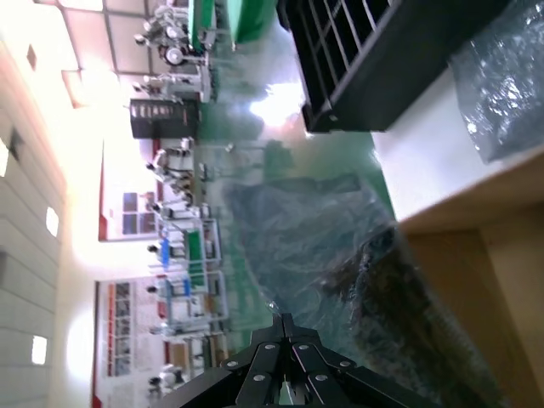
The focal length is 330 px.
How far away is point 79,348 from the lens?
6.489m

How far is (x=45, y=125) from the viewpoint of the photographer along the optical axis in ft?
21.203

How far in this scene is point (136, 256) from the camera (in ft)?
24.484

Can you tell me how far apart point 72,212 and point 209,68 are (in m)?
4.408

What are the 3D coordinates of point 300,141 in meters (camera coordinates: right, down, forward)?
(0.269, -0.532, 2.919)

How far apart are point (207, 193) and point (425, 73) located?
7.512 meters

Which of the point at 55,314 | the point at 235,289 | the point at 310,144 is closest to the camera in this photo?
the point at 310,144

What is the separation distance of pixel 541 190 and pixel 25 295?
279.19 inches

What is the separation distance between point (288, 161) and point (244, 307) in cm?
299.8

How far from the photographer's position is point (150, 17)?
659.4 centimetres

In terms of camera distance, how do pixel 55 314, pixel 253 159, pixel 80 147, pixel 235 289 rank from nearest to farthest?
1. pixel 253 159
2. pixel 235 289
3. pixel 55 314
4. pixel 80 147

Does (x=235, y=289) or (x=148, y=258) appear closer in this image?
(x=235, y=289)

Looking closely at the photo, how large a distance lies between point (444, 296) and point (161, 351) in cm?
739.0

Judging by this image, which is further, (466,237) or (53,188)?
(53,188)

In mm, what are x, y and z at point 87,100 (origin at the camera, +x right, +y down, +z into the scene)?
(-4510, -2525, 8211)

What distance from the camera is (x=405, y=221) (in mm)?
365

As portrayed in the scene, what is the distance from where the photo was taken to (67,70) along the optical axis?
23.872 feet

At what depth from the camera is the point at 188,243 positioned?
6765mm

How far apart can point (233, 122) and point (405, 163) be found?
4808 millimetres

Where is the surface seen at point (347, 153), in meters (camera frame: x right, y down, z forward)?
(0.512, -0.324, 2.206)

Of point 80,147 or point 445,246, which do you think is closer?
point 445,246

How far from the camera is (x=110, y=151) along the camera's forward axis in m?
8.132

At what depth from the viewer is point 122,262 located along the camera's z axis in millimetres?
7333
